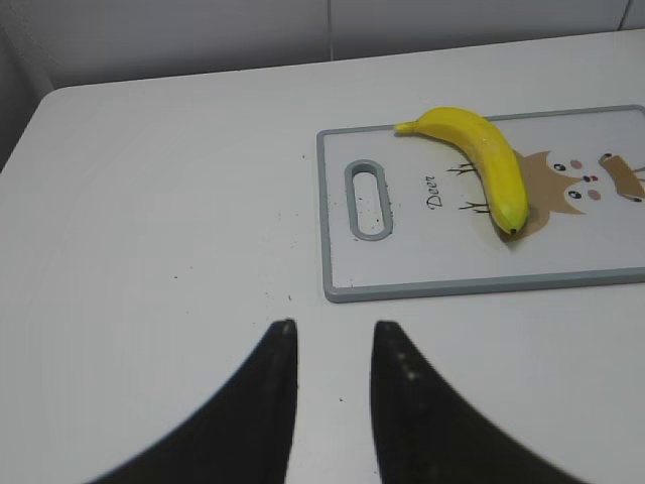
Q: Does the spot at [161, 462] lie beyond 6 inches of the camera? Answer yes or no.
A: No.
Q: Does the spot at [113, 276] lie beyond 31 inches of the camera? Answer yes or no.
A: No.
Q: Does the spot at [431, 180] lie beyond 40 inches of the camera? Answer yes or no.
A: No.
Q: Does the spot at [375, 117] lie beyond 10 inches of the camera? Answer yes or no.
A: Yes.
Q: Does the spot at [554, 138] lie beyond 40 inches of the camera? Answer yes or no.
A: No.
